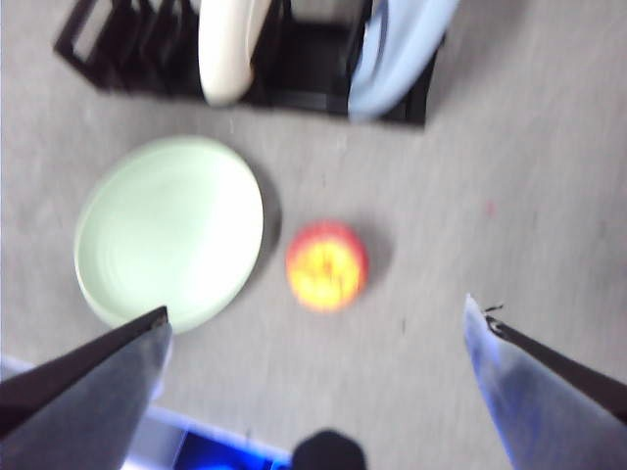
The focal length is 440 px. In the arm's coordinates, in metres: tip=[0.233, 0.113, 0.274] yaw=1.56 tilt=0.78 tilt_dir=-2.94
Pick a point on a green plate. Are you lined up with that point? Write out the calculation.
Green plate: pixel (168, 232)
Spot straight below the gripper: (380, 381)
Gap right in the picture ≈ -0.213 m
Gap up in the picture ≈ 0.147 m
Picture right, in the arm's axes = (cos(yaw), sin(yaw)) = (cos(1.56), sin(1.56)) = (0.011, 1.000)
Picture up, in the arm's axes = (-sin(yaw), cos(yaw)) = (-1.000, 0.011)
Move = gap right × picture right + gap up × picture up = -0.213 × (0.011, 1.000) + 0.147 × (-1.000, 0.011) = (-0.149, -0.211) m
Goal = tip + move = (0.233, 0.113) + (-0.149, -0.211) = (0.084, -0.098) m
Distance to move = √((-0.149)² + (-0.211)²) = 0.258 m
Lined up (within 0.02 m)? 0.258 ≥ 0.02, so no
